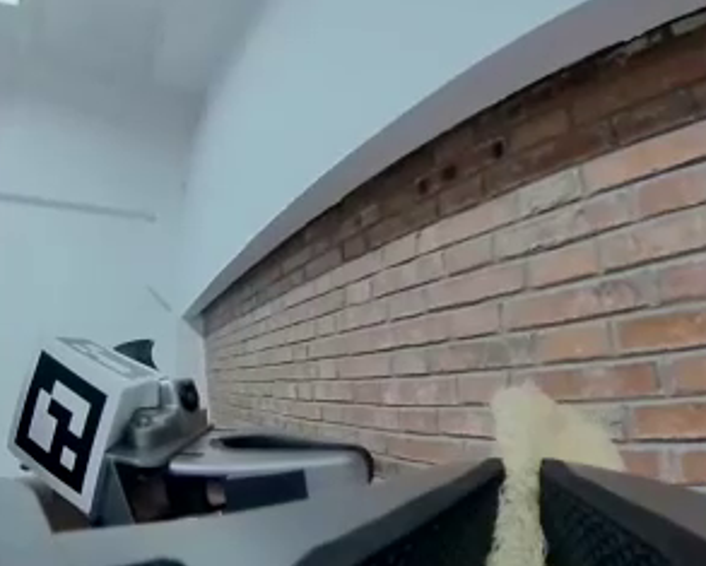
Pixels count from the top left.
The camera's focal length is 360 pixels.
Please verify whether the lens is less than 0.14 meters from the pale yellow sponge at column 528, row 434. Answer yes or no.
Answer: Yes.
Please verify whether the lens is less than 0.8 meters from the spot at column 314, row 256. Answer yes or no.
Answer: No.
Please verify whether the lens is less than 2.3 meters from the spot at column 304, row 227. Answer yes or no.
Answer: Yes.
